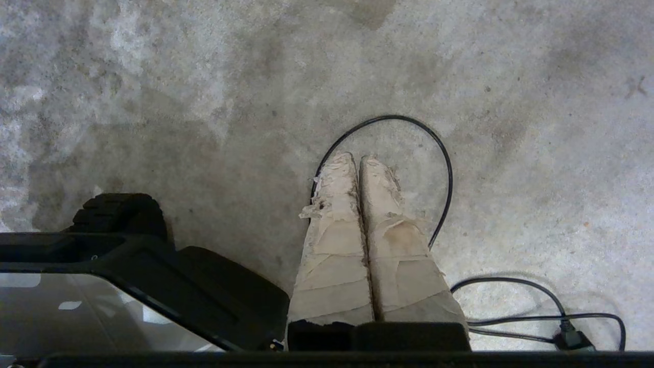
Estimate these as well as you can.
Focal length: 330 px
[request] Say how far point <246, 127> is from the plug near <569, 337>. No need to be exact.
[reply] approx 62 cm
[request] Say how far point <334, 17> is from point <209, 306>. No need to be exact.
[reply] approx 38 cm
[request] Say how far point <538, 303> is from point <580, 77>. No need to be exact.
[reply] approx 35 cm
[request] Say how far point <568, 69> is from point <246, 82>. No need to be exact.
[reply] approx 43 cm
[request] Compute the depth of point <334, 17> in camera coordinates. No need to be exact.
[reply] The camera is 43 cm from point <334, 17>.
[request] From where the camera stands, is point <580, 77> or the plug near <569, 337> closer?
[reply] Going with point <580, 77>.
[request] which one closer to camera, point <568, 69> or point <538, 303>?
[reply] Going with point <568, 69>.
